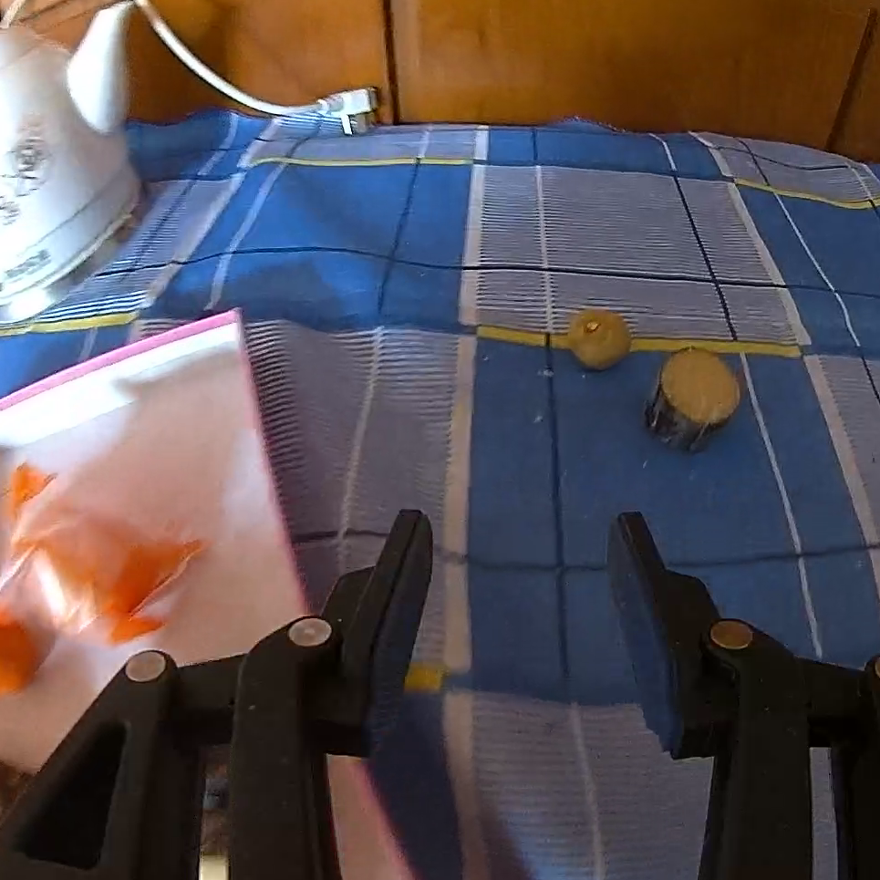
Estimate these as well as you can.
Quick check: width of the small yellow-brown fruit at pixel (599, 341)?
2.8 cm
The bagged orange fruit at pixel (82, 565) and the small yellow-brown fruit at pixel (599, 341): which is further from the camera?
The small yellow-brown fruit
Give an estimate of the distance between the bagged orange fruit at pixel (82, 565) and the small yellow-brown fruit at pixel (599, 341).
21.3 cm
